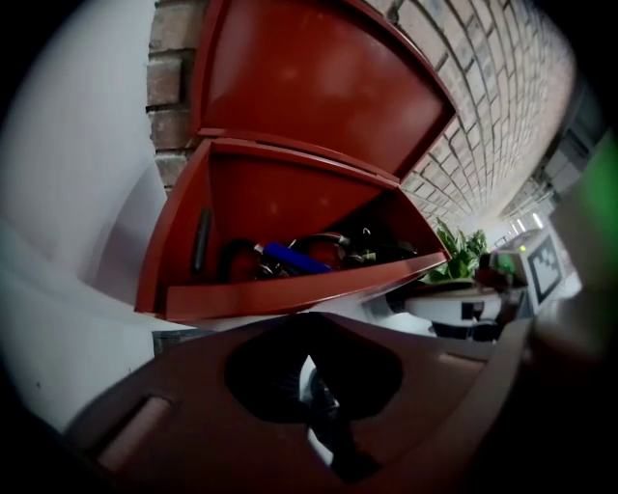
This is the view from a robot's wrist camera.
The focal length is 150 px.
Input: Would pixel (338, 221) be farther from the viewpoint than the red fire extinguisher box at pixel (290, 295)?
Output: Yes
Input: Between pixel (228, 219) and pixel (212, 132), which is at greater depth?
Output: Pixel (228, 219)
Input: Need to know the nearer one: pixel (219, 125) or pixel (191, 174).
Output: Pixel (191, 174)
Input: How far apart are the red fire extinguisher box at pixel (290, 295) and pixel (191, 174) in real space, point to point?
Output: 12.0 cm
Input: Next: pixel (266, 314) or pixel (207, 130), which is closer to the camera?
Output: Pixel (266, 314)
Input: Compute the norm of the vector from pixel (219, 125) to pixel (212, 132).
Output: 1.2 cm
